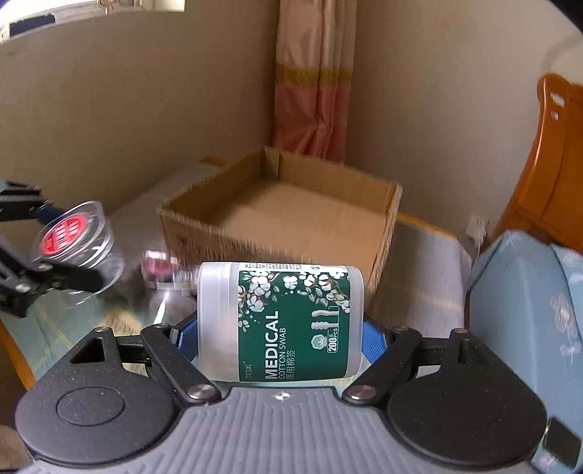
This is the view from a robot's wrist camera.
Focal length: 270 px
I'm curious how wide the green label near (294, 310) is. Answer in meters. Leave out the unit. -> 0.048
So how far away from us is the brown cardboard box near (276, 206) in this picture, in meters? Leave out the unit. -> 0.420
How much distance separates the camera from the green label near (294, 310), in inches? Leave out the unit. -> 4.4
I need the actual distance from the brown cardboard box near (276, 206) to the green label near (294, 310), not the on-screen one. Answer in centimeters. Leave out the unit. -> 32.2
